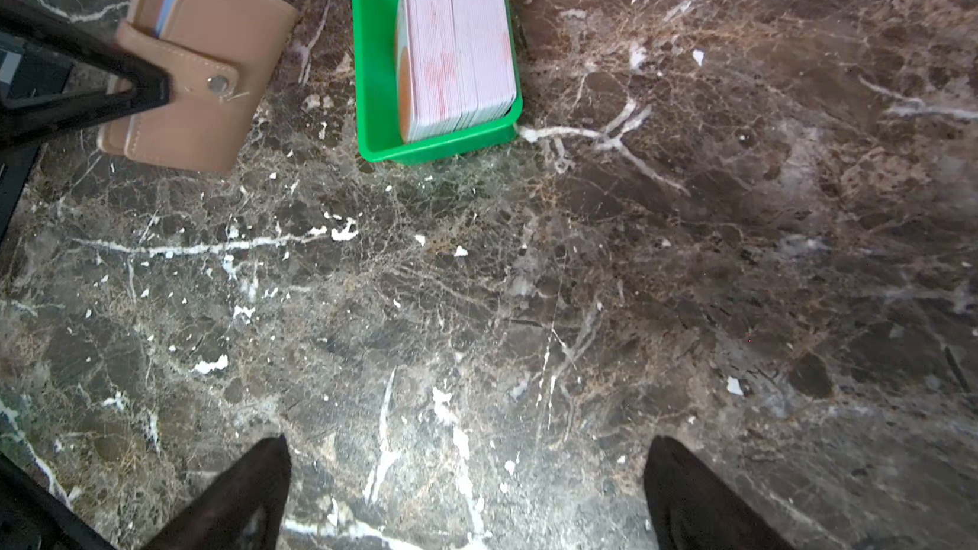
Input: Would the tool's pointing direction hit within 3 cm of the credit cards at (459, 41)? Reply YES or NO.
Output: NO
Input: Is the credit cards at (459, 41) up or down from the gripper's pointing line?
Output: Up
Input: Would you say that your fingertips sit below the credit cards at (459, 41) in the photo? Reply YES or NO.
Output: YES
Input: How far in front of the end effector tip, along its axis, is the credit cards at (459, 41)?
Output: About 170 mm
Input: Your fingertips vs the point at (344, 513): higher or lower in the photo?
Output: Higher
